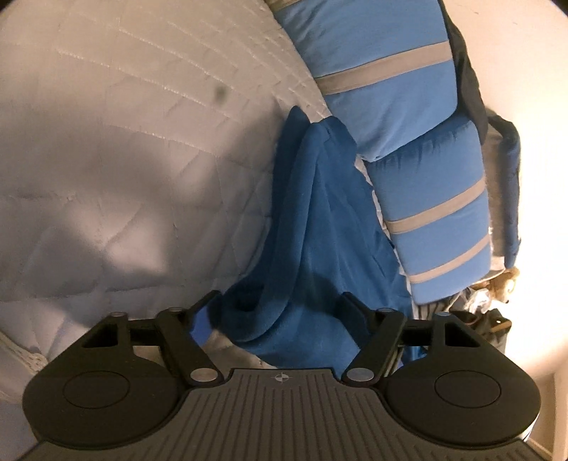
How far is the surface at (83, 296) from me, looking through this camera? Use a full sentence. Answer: The camera sees the surface at (83, 296) at a depth of 3.4 inches.
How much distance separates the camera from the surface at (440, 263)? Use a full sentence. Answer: The surface at (440, 263) has a depth from the camera of 26.5 inches.
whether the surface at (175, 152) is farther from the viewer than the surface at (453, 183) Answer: No
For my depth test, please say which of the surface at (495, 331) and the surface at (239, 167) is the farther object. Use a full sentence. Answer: Of the two, the surface at (495, 331) and the surface at (239, 167), the farther is the surface at (495, 331).
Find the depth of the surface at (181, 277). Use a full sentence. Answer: The surface at (181, 277) is at a depth of 5.2 inches.
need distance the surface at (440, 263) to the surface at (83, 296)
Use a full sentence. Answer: distance from the surface at (440, 263) to the surface at (83, 296) is roughly 31.7 inches
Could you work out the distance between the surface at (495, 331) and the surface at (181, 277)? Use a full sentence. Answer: The surface at (495, 331) and the surface at (181, 277) are 58.6 inches apart.
